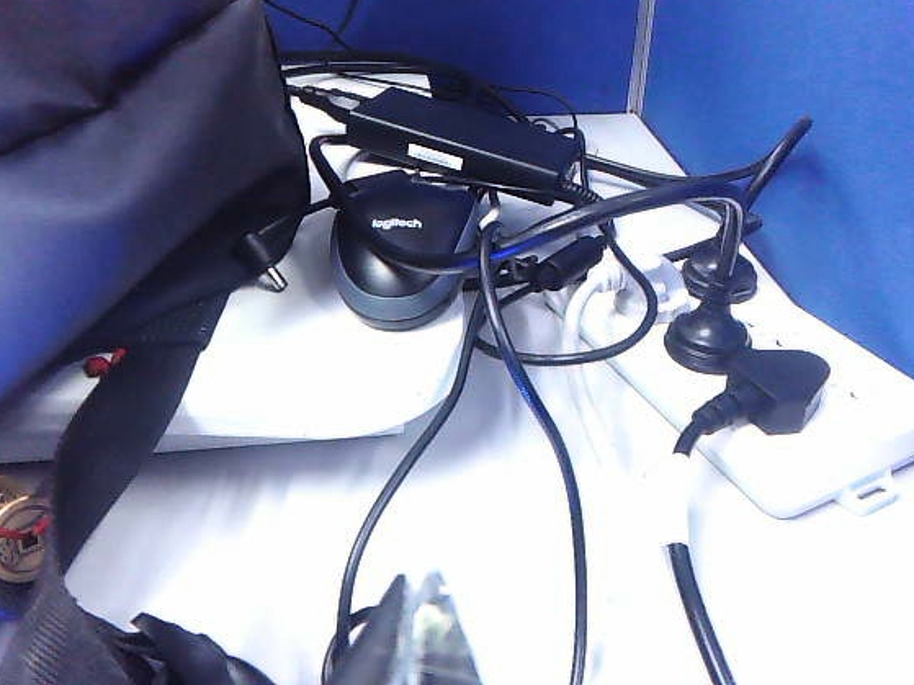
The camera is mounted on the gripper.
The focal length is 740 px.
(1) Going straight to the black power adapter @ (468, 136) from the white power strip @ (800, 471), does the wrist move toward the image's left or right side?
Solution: left
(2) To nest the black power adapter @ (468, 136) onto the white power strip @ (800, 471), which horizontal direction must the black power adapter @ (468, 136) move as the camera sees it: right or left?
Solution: right
